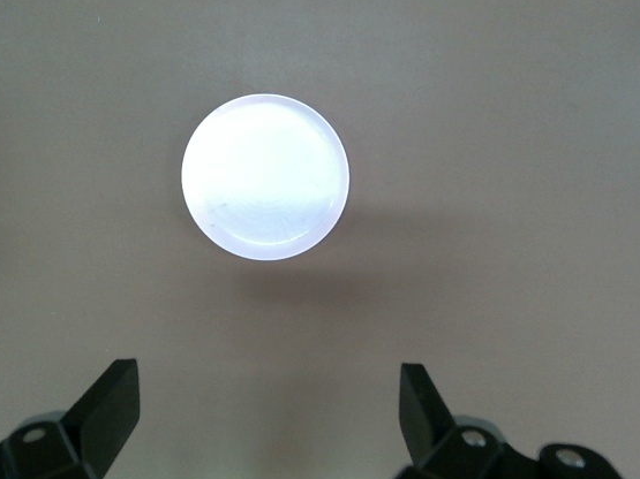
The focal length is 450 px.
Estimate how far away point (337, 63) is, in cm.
48.6
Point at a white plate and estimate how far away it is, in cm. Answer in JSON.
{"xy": [265, 164], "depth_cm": 50.3}
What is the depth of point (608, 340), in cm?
54.2
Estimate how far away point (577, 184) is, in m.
0.508
